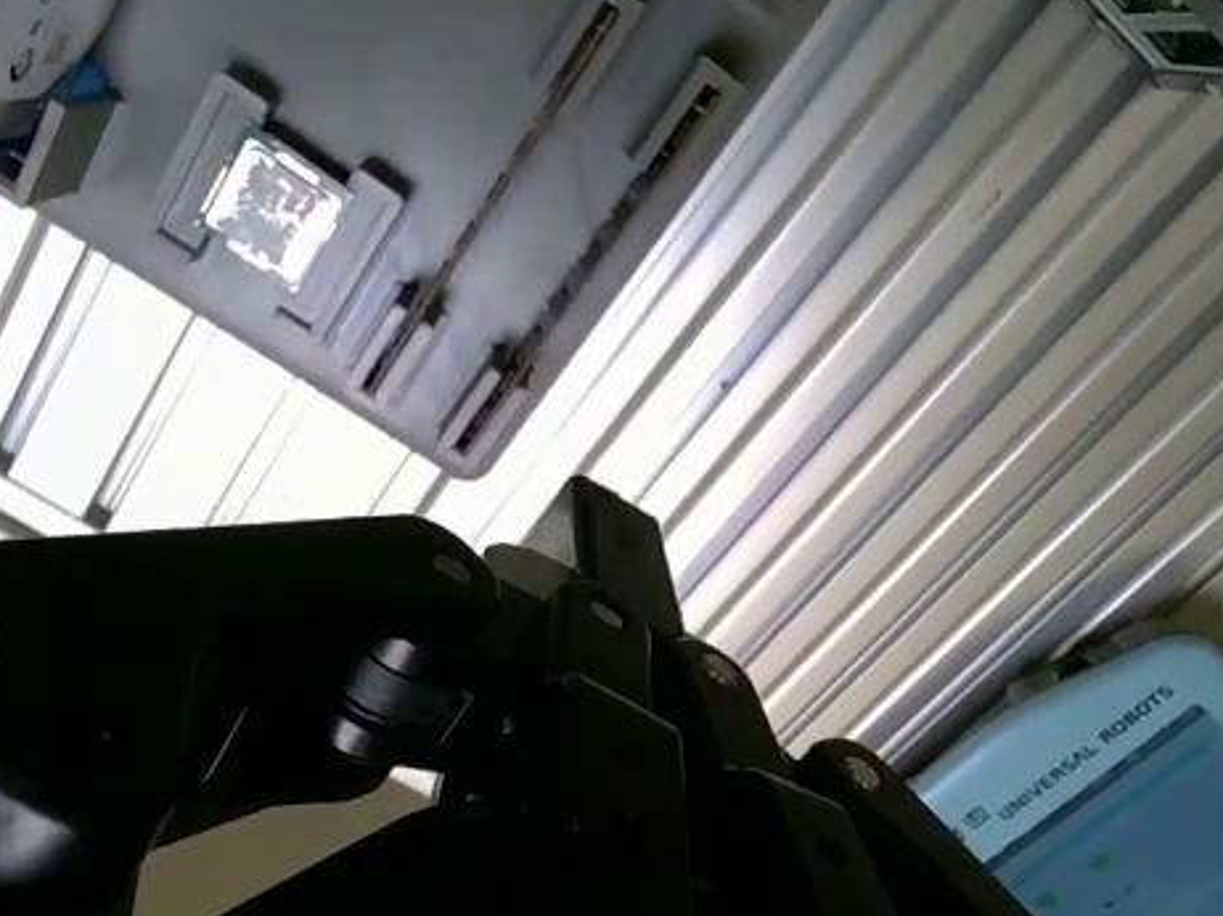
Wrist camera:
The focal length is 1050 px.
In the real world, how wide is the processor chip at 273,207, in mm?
36 mm

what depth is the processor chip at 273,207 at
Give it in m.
0.321 m

